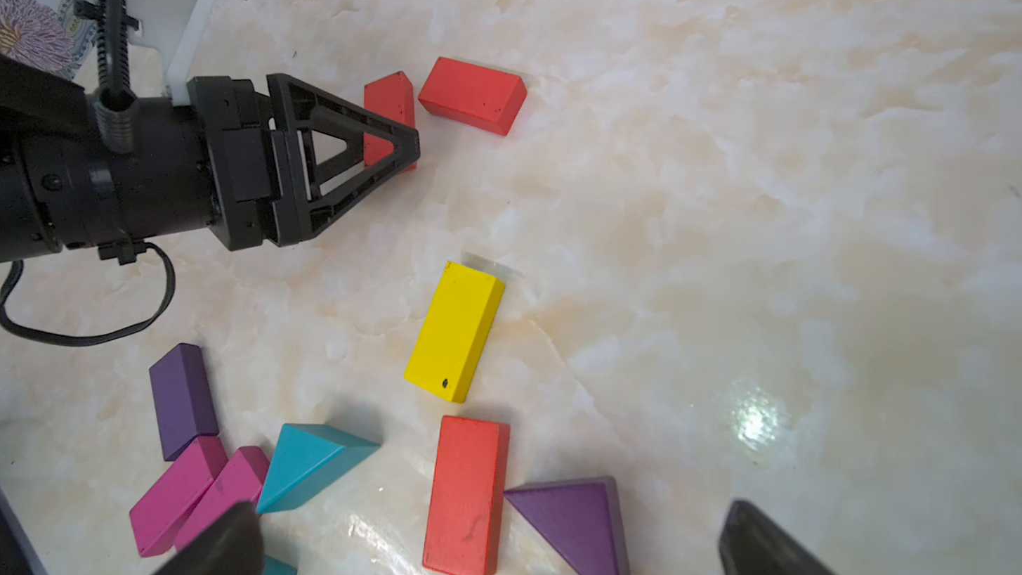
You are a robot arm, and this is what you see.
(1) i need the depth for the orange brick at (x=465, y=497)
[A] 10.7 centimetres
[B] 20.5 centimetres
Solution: B
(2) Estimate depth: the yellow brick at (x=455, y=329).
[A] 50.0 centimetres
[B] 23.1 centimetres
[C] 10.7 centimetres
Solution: B
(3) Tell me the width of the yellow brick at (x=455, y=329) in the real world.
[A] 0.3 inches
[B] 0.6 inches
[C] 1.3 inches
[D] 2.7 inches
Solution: C
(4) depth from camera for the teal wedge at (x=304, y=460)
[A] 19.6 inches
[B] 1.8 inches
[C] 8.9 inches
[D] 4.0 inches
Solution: C
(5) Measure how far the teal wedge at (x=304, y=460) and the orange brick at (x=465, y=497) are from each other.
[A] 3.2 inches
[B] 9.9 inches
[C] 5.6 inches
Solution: A
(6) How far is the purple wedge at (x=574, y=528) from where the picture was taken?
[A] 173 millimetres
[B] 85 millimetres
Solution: A
